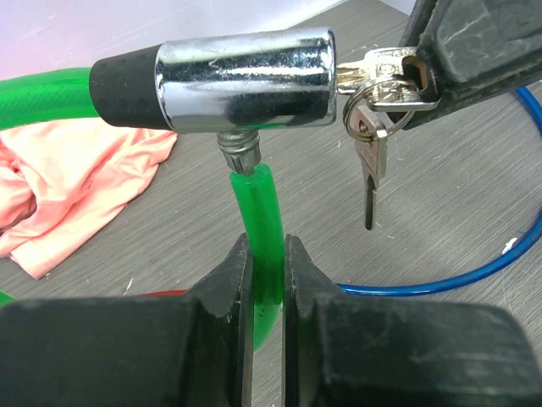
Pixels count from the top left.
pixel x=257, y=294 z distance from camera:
12.0 cm
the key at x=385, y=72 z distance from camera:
7.4 cm
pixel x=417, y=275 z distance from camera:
37.2 cm
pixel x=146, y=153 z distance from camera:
48.0 cm
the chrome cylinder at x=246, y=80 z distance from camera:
6.9 cm
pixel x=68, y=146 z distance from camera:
44.3 cm
